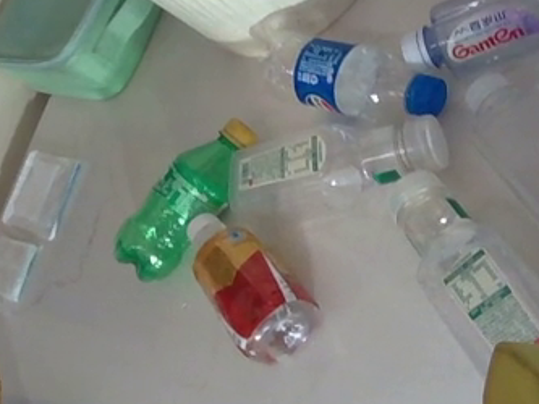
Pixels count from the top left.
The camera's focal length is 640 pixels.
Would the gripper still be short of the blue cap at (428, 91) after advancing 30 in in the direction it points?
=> no
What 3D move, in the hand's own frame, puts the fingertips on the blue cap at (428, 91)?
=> right by 13.4 cm / down by 9.8 cm / forward by 35.4 cm
